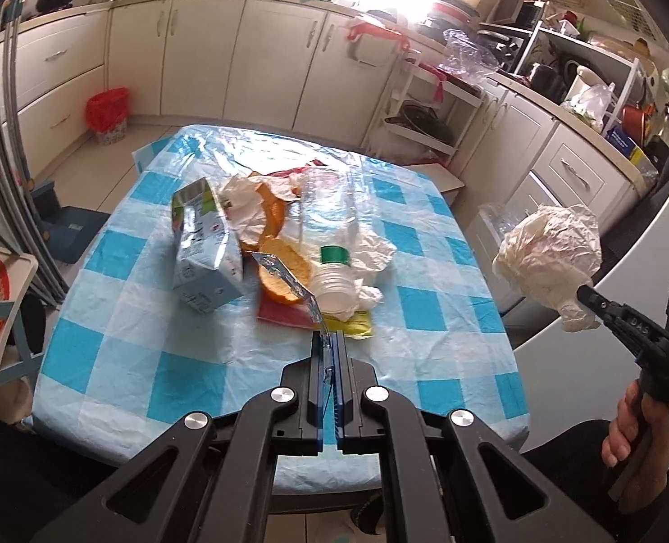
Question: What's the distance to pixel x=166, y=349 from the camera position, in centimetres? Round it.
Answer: Looks like 18 cm.

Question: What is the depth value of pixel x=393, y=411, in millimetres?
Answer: It's roughly 69 mm from the lens.

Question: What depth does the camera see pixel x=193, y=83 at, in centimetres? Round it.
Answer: The depth is 99 cm.

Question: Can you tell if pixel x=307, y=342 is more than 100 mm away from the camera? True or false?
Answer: true

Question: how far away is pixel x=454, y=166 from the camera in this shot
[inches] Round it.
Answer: Around 45 in.

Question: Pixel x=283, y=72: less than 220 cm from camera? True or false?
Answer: true

